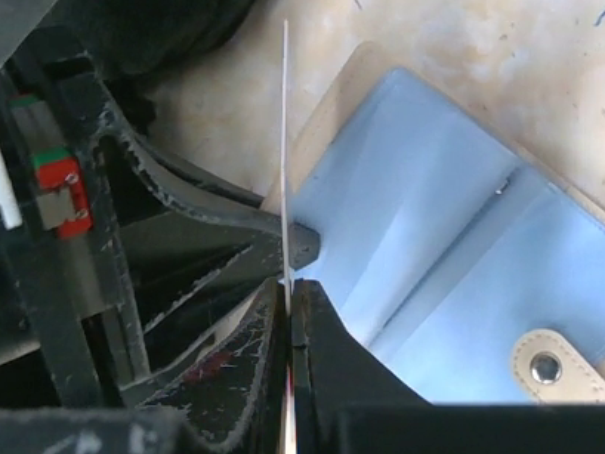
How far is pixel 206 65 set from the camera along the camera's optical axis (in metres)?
0.312

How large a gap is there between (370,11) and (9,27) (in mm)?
185

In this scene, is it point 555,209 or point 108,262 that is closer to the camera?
point 108,262

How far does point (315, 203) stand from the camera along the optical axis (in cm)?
24.1

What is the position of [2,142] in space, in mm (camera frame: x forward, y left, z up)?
(130, 61, 17)

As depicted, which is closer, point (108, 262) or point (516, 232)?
point (108, 262)

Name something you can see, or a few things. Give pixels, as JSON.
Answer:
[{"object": "credit card", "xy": [284, 126]}]

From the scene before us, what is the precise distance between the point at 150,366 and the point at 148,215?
55 mm

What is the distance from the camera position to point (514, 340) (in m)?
0.233

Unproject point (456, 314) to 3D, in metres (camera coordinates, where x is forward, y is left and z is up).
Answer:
(0.244, -0.059, -0.033)

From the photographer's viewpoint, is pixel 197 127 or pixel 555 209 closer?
pixel 555 209

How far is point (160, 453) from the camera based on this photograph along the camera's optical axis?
0.107 feet

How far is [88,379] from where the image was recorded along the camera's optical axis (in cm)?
16.8

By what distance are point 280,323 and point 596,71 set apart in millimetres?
170

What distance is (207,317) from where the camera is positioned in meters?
0.214

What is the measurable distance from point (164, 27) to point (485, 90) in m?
0.130

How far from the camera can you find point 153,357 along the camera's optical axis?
20.0 cm

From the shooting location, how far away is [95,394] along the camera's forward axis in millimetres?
173
